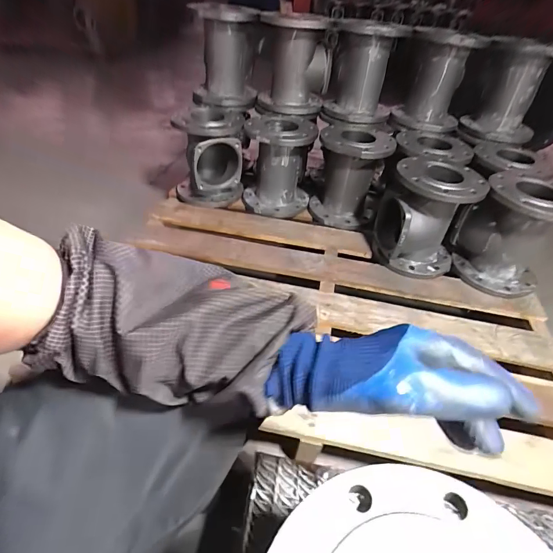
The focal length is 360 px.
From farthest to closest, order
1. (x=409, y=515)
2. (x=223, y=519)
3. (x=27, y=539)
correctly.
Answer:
(x=223, y=519) → (x=27, y=539) → (x=409, y=515)

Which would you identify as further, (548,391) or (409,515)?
(548,391)

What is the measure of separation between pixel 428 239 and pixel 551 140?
162.2cm

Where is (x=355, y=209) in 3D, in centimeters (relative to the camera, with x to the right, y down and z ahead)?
(24.2, -20.4, 111.2)

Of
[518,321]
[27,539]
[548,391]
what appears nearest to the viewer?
[27,539]

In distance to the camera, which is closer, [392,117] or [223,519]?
[223,519]

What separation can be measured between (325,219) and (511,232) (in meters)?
0.484

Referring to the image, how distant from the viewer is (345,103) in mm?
1063

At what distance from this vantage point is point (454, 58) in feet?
3.155

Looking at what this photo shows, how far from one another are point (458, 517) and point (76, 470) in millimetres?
294

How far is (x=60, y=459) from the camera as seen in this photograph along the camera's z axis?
29.4 cm

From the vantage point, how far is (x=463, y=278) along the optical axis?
96.2cm

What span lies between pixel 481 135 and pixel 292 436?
3.219 ft

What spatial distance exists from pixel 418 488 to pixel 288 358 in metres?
0.136

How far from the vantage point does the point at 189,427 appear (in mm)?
331

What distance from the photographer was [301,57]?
1059mm

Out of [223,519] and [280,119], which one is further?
[280,119]

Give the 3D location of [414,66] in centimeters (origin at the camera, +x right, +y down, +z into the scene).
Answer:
(38.6, -58.8, 101.4)

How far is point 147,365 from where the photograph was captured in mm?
263

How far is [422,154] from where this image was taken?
3.003 feet

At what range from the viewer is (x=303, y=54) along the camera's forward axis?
1.037m

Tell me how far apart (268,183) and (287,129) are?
0.187 meters

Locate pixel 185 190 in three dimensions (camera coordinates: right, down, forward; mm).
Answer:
(-297, -280, 1175)
